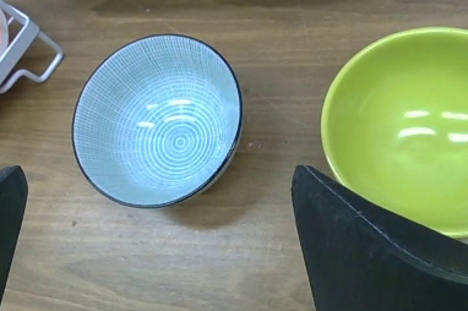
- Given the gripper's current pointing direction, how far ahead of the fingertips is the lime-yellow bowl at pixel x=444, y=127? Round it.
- Roughly 9 cm ahead of the tips.
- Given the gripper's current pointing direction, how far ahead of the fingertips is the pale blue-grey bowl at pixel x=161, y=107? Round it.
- Roughly 14 cm ahead of the tips.
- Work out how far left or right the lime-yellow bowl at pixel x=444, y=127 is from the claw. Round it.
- It's 16 cm right.
